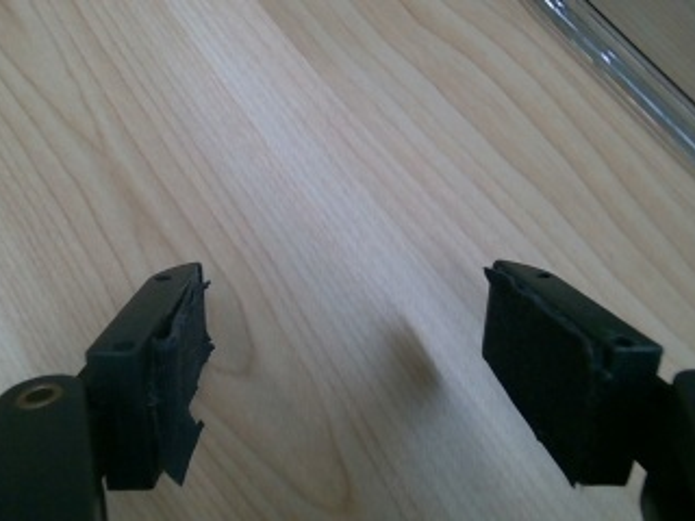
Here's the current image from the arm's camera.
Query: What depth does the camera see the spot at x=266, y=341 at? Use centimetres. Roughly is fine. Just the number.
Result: 11
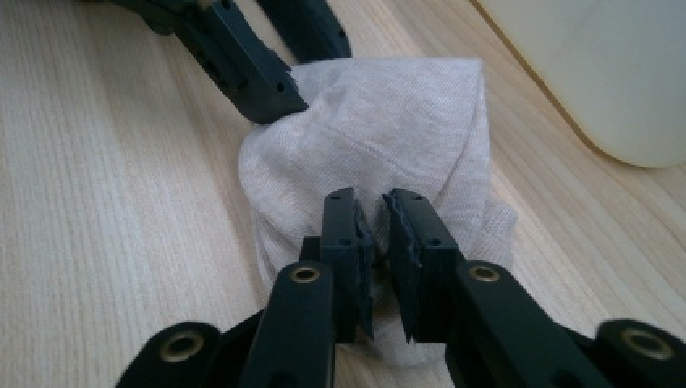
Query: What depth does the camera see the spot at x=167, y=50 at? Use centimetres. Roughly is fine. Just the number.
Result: 15
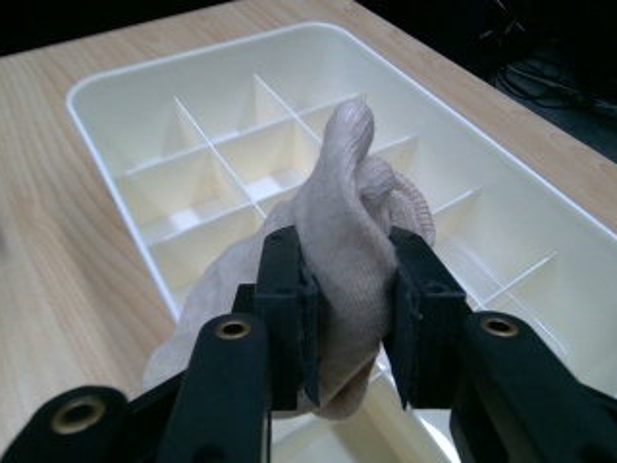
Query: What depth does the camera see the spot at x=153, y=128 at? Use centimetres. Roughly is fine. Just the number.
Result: 29
